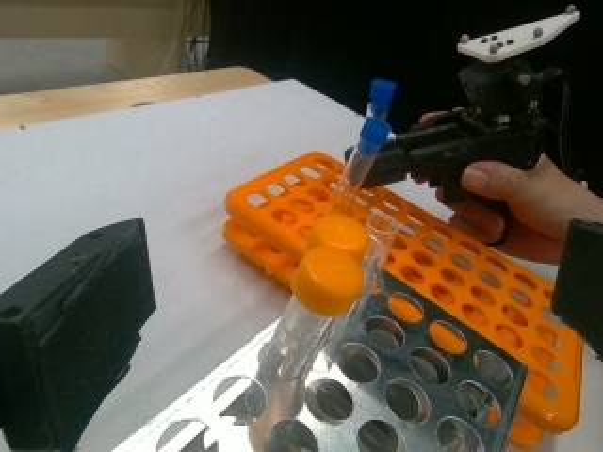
Quick one: the surface at <485, 70> or the surface at <89, 106>, which is farther out from the camera?
1: the surface at <485, 70>
2: the surface at <89, 106>
2
The surface at <185, 106> — depth?
1: 9 inches
2: 19 inches
2
Range to the surface at <406, 424>?
1: 3 inches
2: 6 inches
3: 12 inches
2
Distance of the surface at <466, 230> from the lens?
1: 40 inches
2: 13 inches
3: 27 inches
4: 19 inches
2
Tell me the distance from the camera to the surface at <157, 290>.
1: 10 inches
2: 5 inches
3: 22 inches
1
